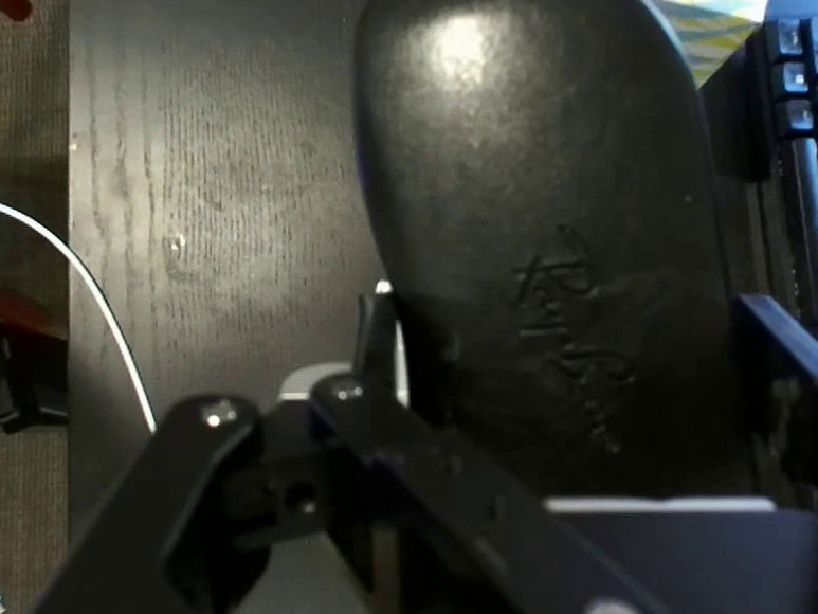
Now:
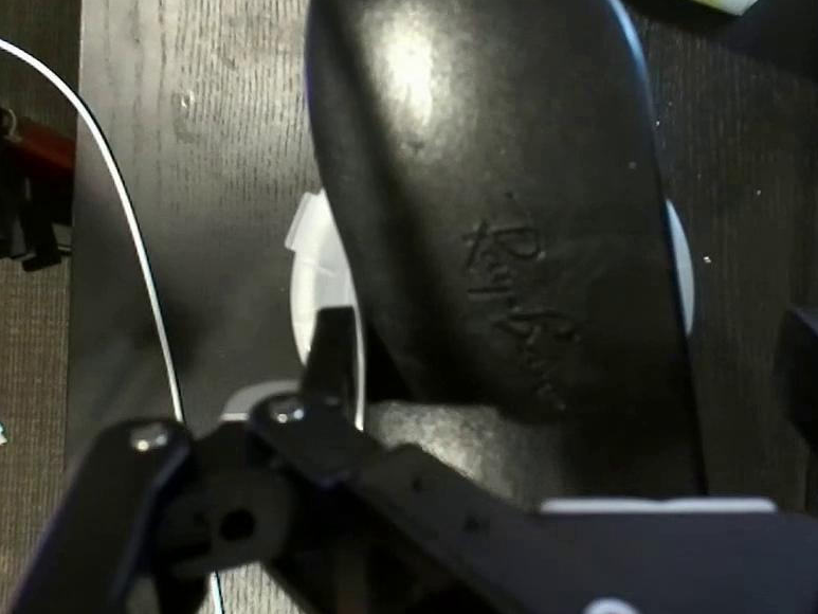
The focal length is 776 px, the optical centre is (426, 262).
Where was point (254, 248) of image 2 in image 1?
[255, 376]
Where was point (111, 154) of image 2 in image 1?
[105, 300]
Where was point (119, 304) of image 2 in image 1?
[119, 448]
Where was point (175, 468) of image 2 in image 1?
on the gripper
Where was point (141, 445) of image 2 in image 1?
on the gripper
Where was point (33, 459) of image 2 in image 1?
out of view
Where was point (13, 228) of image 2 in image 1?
out of view
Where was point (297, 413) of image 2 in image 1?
on the gripper
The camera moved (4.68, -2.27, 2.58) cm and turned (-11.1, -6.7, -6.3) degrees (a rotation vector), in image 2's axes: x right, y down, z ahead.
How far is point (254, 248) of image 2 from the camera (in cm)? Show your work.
Same point in image 1: (255, 376)
Lens distortion: small
Corrected for the turn = (255, 376) rotated by (11.1, 6.7, 6.3) degrees = (346, 210)
Disparity in x = 346 − 254 = 92 px
Pixels from centre = 346 − 426 = -80 px
Depth = (focal length × move right − pixels from centre × move ahead) / disparity = (776 × 4.68 − (-80) × 2.58) / 92 = (3631.68 − (-206.4)) / 92 = 3838.08 / 92 = 41.7 cm
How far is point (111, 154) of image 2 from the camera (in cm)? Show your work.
Same point in image 1: (105, 300)
Lens distortion: small
Corrected for the turn = (105, 300) rotated by (11.1, 6.7, 6.3) degrees = (209, 121)
Disparity in x = 209 − 111 = 98 px
Pixels from centre = 209 − 426 = -217 px
Depth = (focal length × move right − pixels from centre × move ahead) / disparity = (776 × 4.68 − (-217) × 2.58) / 98 = (3631.68 − (-559.86)) / 98 = 4191.54 / 98 = 42.8 cm
